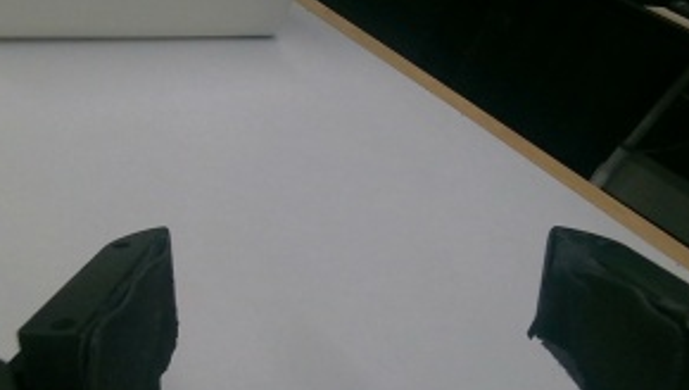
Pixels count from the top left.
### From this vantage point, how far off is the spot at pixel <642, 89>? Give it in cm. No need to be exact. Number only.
168

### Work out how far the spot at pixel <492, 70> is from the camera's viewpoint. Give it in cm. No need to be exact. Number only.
169

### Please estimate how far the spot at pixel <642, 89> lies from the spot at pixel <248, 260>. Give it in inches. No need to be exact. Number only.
70

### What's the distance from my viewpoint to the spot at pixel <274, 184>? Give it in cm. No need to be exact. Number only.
28

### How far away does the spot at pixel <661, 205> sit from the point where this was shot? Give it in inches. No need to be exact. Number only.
65

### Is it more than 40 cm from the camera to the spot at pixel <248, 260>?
no

